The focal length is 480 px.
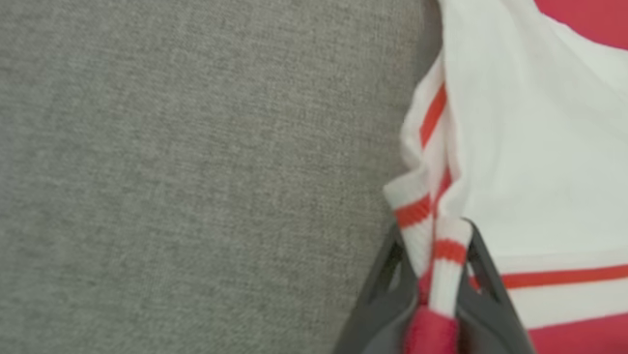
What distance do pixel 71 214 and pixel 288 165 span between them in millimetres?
50

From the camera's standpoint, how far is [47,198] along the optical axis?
4.73 inches

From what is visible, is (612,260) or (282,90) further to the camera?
(282,90)

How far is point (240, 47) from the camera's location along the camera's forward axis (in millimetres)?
150

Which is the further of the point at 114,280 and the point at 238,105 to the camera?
the point at 238,105

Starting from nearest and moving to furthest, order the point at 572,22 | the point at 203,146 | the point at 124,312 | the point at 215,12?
the point at 124,312 < the point at 203,146 < the point at 215,12 < the point at 572,22

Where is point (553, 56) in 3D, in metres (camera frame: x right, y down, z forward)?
(0.076, -0.039, 0.141)

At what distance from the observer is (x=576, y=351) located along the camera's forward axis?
0.352ft

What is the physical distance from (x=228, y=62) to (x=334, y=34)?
3.6 cm

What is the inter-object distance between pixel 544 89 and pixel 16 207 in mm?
140

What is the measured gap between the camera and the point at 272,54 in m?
0.15

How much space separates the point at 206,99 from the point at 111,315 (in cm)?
6.0

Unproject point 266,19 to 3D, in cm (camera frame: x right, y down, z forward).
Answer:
(-1.4, -4.9, 15.8)

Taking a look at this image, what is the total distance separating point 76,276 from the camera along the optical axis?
0.11 meters

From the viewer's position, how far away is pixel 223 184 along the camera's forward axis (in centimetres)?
12.6

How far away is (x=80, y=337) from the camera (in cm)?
10.7

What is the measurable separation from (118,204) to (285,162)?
4.0 cm

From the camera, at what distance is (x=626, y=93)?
151 millimetres

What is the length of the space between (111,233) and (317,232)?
1.82 inches

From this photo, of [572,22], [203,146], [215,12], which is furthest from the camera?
[572,22]

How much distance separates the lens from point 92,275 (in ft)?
0.37

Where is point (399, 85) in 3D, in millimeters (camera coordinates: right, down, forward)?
(27, -29, 150)

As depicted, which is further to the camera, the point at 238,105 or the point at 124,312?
the point at 238,105
